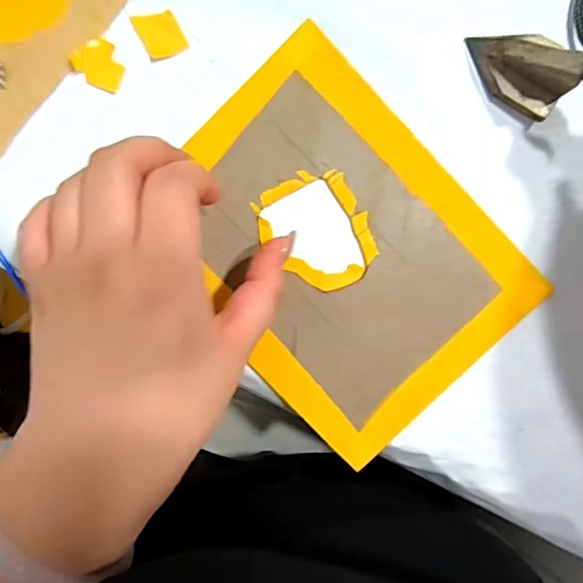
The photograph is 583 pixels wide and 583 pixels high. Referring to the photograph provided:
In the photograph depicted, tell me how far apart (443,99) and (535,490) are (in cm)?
22.7

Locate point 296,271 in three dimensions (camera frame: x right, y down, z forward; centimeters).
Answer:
(0.2, -1.1, 28.5)

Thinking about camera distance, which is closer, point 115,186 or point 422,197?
point 115,186

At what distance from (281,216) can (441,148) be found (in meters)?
0.095

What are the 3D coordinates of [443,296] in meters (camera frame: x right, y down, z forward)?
(0.083, 0.003, 0.292)

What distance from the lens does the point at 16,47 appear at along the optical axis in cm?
26.1

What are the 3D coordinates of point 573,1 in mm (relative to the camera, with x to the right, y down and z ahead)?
(146, -151, 280)

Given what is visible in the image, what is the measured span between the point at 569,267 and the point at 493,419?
0.309ft

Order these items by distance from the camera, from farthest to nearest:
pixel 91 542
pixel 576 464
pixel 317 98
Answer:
1. pixel 576 464
2. pixel 317 98
3. pixel 91 542

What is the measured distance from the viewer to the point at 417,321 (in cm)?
29.3

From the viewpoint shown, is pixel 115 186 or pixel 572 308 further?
pixel 572 308

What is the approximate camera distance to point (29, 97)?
262 millimetres

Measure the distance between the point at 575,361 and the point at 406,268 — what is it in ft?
0.360

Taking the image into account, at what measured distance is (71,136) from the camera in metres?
0.265

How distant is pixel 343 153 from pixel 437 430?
0.538 feet

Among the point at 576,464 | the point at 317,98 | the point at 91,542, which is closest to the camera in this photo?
the point at 91,542

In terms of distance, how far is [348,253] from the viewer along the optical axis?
0.287 metres

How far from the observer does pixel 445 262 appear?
288 mm

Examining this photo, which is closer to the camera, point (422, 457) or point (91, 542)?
point (91, 542)

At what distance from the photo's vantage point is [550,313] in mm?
296

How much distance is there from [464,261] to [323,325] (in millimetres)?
84

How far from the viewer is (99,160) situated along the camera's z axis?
8.24 inches

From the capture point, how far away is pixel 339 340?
290mm
